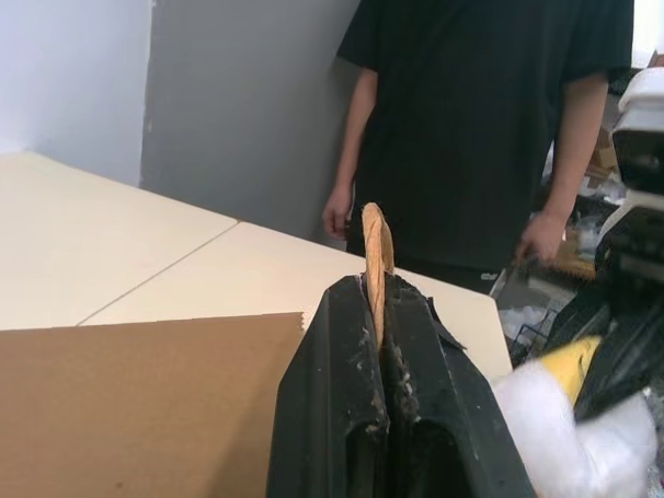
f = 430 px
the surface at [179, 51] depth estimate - 87.2 centimeters
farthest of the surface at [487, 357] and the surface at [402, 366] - the surface at [487, 357]
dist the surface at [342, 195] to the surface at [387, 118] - 17.9 centimeters
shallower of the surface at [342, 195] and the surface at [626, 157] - the surface at [626, 157]
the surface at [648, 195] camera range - 15.9 centimeters
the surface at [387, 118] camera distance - 83.9 centimeters
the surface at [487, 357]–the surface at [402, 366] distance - 45.4 centimeters
